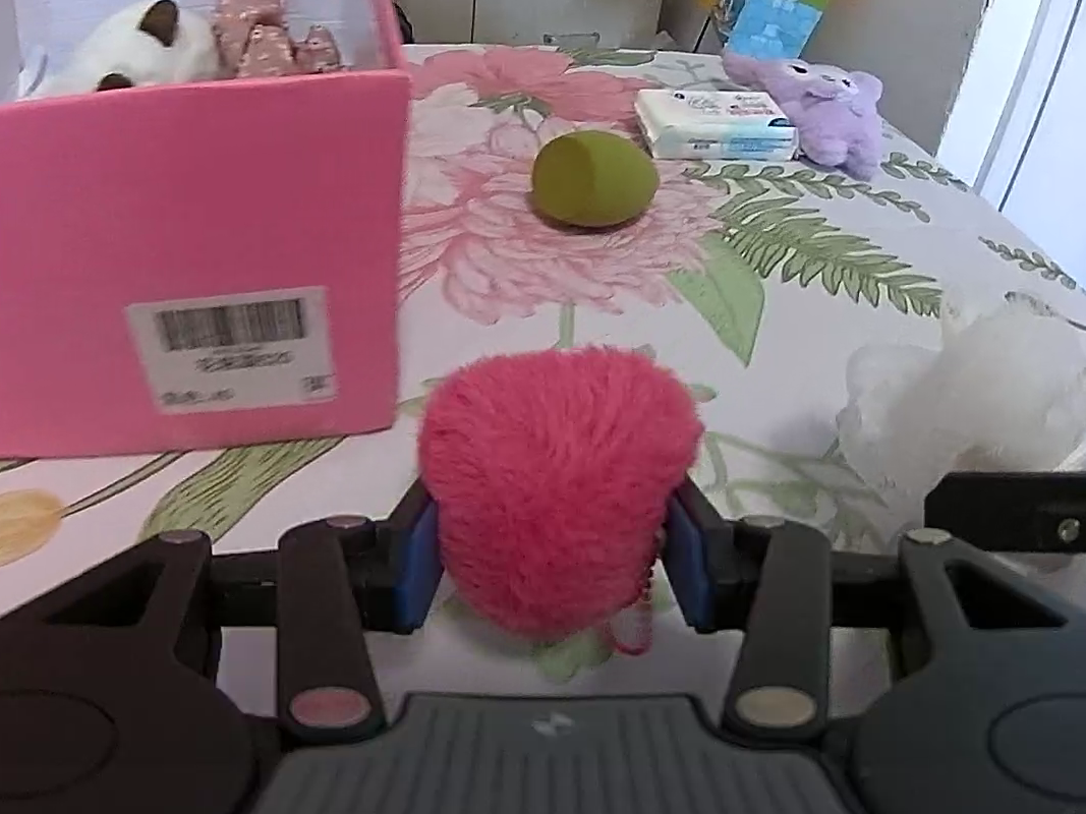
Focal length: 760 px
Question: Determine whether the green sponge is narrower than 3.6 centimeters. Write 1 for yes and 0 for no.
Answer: 0

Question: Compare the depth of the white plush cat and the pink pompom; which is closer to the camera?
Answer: The pink pompom.

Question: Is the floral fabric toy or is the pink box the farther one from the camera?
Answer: The floral fabric toy.

